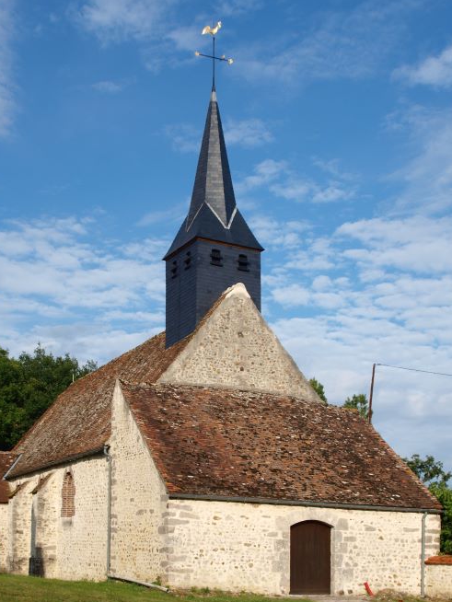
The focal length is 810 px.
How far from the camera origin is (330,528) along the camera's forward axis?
2084cm

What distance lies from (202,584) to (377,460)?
7042 millimetres

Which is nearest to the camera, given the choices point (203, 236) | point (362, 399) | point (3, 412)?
point (203, 236)

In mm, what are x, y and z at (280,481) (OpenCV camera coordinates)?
(1375, 4580, 20452)

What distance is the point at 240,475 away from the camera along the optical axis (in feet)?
65.8

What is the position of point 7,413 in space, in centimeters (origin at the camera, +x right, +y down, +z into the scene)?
(-1038, 536, 3841)

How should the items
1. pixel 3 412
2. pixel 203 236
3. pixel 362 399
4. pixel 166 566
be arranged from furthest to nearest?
pixel 362 399 > pixel 3 412 > pixel 203 236 > pixel 166 566

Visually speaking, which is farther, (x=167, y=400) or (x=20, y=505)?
(x=20, y=505)

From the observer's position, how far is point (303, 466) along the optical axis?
21.4 m

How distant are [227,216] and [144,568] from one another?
12749 mm

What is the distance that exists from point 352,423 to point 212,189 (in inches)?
373

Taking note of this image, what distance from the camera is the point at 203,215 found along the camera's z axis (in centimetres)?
2748

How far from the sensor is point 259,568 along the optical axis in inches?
768

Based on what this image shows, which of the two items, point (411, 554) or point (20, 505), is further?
point (20, 505)

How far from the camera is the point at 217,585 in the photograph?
1895 cm

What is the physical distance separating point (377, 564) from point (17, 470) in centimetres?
1413

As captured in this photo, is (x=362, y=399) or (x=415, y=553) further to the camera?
(x=362, y=399)

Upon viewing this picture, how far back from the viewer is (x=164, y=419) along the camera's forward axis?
21.1 meters

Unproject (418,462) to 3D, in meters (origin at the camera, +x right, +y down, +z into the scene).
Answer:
(12.34, 10.36, 51.88)

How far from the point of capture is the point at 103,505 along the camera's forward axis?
2184 centimetres

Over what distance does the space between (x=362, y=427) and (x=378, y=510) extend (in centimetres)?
393

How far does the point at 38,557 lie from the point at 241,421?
882 centimetres

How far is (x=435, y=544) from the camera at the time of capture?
22.0 m
